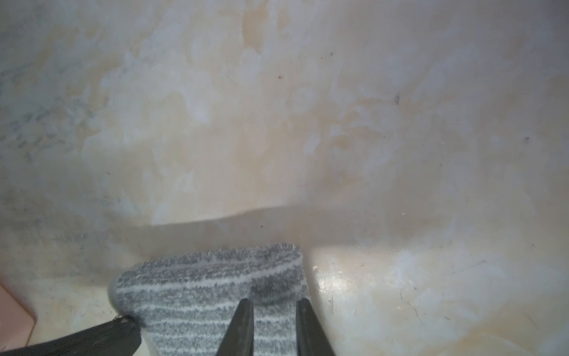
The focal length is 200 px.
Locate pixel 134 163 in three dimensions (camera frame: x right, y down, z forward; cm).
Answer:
(-10.1, -1.3, 13.8)

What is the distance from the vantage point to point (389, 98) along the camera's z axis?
0.098m

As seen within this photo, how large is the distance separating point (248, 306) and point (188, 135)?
0.097 metres

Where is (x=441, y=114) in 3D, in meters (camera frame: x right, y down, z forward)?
(0.076, -0.031, 0.094)

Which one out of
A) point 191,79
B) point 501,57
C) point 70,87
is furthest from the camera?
point 70,87

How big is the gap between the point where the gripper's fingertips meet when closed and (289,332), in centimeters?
2.9

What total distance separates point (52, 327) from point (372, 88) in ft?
1.114

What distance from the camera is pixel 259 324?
110 mm

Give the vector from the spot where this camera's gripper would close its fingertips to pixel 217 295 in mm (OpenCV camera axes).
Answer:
(-37, 9, 18)

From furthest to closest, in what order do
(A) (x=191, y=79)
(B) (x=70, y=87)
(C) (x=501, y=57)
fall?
(B) (x=70, y=87)
(A) (x=191, y=79)
(C) (x=501, y=57)

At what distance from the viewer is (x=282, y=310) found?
0.106m

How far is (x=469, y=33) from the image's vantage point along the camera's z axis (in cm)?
8.6

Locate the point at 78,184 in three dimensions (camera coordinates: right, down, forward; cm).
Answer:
(-15.6, 0.1, 15.3)

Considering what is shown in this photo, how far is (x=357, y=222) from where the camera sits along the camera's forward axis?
0.367 feet

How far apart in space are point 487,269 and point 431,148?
0.066 meters

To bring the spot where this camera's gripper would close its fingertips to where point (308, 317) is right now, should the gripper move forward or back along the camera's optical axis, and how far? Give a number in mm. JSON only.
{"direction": "back", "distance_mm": 17}

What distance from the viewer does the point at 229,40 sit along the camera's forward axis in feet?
0.357

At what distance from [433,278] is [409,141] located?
7.1 cm

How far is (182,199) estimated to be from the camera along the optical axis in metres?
0.134

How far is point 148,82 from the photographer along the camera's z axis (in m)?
0.124

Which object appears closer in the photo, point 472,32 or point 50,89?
point 472,32

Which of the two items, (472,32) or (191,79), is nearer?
(472,32)

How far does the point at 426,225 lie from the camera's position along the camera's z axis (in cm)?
10.4

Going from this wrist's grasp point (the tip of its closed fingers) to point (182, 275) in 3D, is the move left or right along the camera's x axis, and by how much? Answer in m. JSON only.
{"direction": "left", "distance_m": 0.061}

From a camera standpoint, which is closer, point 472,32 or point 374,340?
point 472,32

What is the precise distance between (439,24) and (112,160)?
20.3cm

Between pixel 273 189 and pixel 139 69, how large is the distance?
0.109 m
